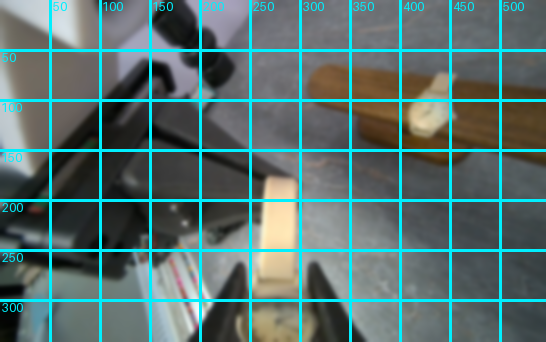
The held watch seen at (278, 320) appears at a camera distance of 0.066 m.
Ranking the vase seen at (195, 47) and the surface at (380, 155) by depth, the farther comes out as the vase seen at (195, 47).
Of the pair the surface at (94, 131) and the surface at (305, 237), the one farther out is the surface at (305, 237).
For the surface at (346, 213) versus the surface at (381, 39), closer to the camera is the surface at (346, 213).
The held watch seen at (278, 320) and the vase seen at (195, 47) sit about 0.520 m from each other.
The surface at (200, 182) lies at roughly 0.079 m from the camera.
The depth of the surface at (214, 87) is 0.534 m.
